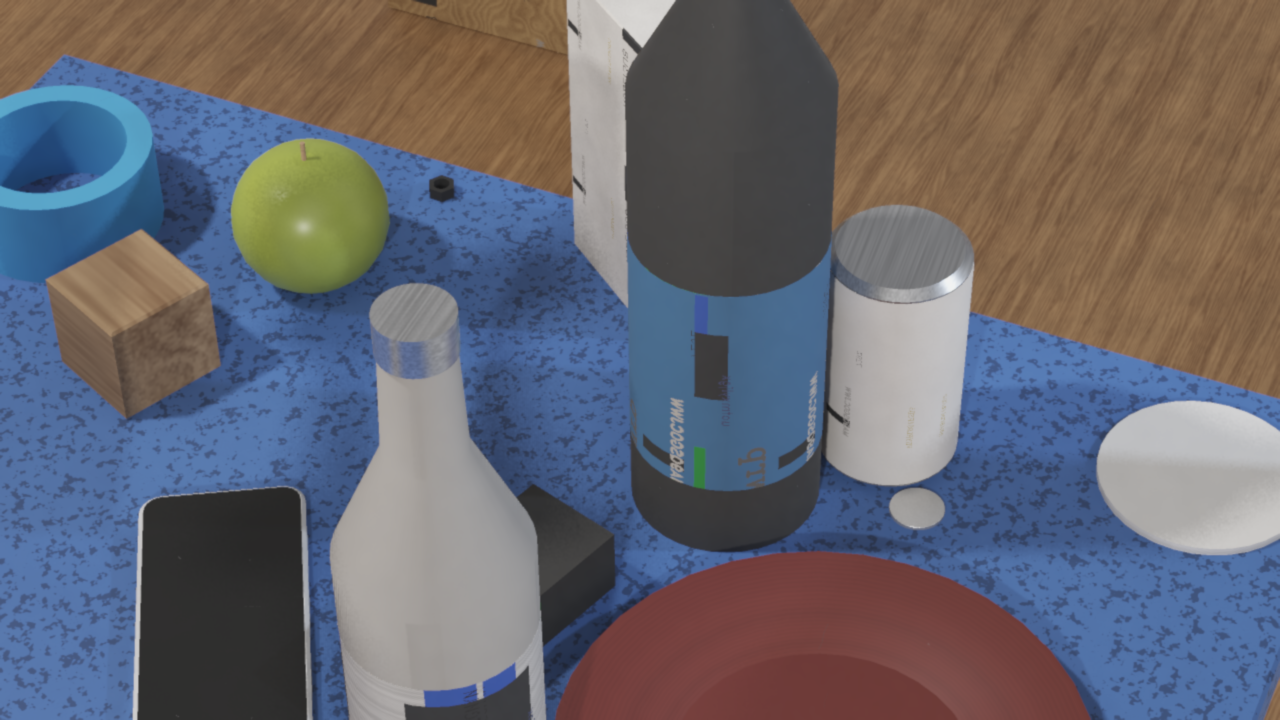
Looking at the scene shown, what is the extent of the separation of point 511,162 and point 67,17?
539 millimetres

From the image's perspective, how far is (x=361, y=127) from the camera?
284.4 centimetres

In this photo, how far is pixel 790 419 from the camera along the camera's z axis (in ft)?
4.08

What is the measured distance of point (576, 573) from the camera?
124.1cm

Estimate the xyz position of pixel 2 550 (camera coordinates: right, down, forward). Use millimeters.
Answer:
(-291, 87, 1294)

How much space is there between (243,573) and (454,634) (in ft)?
0.92

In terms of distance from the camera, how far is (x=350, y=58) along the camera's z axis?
9.611 feet

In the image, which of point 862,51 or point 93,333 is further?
point 862,51

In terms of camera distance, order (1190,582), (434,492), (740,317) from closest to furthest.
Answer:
(434,492), (740,317), (1190,582)

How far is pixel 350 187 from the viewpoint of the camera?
1.38m

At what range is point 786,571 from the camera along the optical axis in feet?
4.13

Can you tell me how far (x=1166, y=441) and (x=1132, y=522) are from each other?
0.06m

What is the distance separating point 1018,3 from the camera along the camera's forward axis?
2.99 metres

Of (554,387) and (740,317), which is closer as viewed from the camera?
(740,317)

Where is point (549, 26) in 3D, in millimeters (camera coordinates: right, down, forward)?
(-93, -343, 2910)

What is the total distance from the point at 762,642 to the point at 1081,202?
5.178 feet

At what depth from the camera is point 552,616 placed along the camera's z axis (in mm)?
1242

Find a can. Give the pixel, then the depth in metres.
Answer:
[895, 344], 1.253 metres
